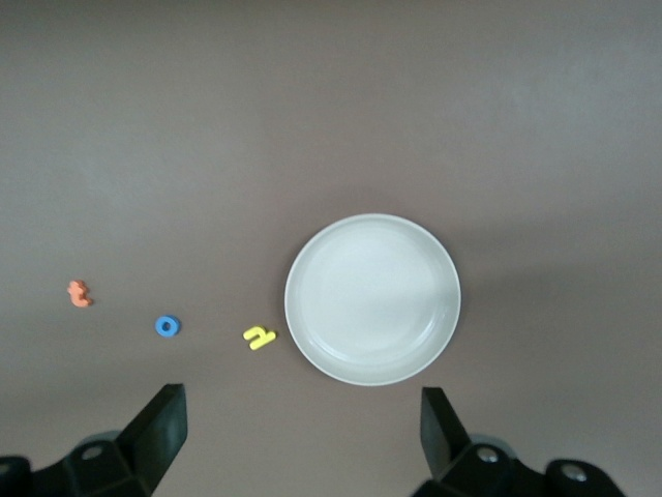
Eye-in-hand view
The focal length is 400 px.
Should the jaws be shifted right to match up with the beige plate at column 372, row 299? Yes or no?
Yes.
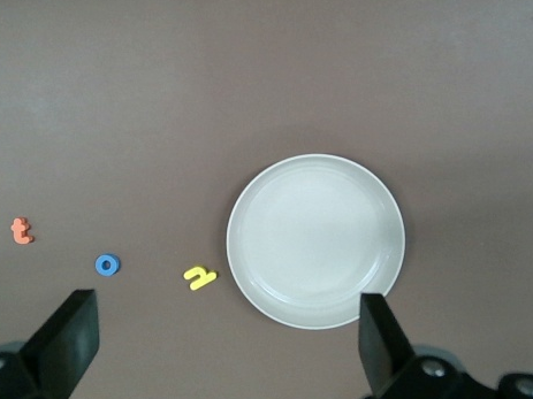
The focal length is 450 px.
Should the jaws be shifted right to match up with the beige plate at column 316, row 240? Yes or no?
Yes.
